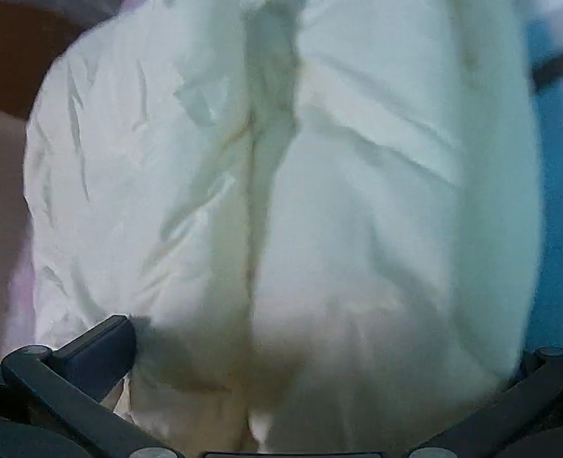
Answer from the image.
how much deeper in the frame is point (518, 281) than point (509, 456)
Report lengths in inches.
around 1.5 inches
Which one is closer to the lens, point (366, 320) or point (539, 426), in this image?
point (539, 426)
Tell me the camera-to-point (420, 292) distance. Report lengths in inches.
around 3.6 inches
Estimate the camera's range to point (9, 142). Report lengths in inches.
around 104.6 inches
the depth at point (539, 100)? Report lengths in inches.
around 4.9 inches
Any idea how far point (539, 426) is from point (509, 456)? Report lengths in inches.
around 0.6 inches
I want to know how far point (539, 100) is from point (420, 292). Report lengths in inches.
around 3.1 inches
